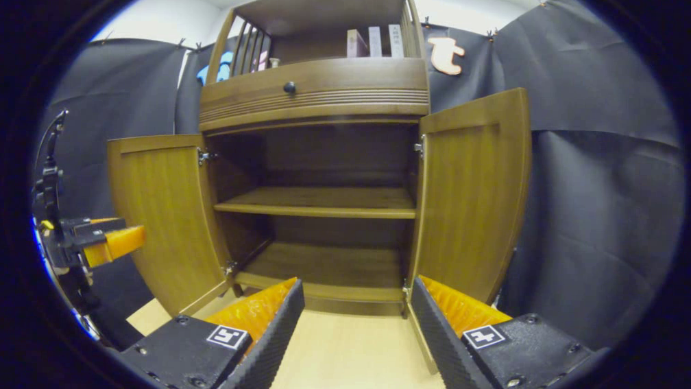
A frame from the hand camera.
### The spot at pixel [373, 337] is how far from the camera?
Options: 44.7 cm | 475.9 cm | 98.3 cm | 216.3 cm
44.7 cm

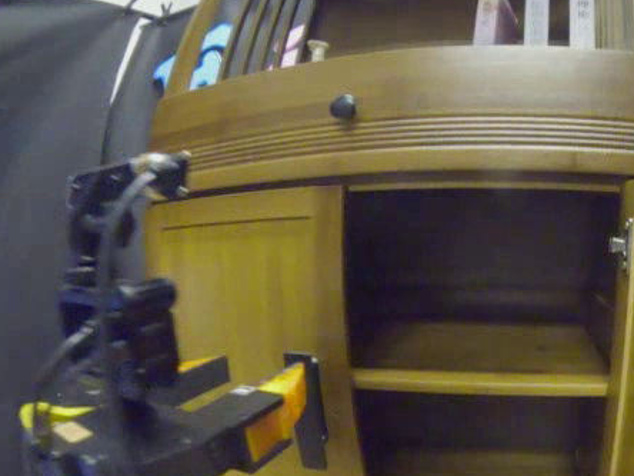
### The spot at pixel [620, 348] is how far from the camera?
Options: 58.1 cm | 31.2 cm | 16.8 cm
31.2 cm

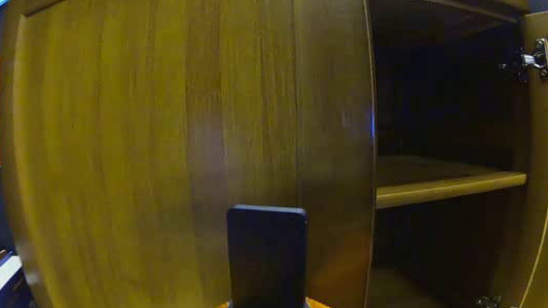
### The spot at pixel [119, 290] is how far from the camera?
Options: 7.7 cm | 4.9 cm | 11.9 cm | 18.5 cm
18.5 cm

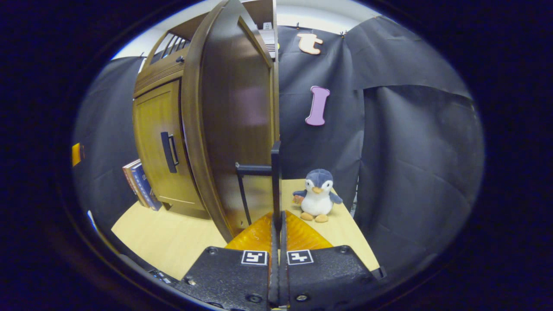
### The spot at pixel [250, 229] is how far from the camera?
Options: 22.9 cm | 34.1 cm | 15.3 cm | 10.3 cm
10.3 cm

